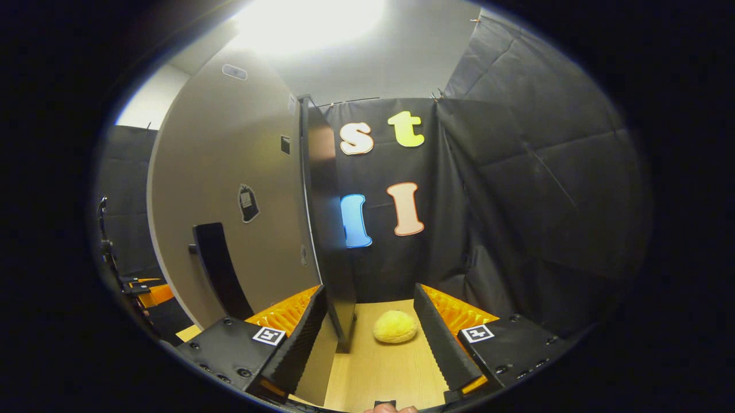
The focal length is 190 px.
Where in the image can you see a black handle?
(221,275)

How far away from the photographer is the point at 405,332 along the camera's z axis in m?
0.489

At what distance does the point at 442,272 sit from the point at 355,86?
154.4 cm

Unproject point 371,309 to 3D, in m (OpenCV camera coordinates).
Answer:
(0.016, 0.524, 0.749)

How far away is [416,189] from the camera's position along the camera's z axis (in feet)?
3.302

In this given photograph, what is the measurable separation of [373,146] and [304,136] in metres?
0.687

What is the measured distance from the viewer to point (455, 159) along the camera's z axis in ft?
3.209

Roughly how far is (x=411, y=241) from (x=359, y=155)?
616 mm

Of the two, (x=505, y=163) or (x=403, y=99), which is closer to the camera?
(x=505, y=163)

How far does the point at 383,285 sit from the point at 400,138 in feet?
3.264

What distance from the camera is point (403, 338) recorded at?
47.7cm

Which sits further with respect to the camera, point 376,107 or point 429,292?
point 376,107

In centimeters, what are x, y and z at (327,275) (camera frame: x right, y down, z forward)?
(-9.6, 17.3, 40.1)

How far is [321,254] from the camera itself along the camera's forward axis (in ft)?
1.278

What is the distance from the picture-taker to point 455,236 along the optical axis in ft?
3.142

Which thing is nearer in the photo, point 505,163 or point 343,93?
point 505,163

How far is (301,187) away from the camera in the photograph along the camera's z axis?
37.0 cm

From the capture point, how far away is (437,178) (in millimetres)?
1031
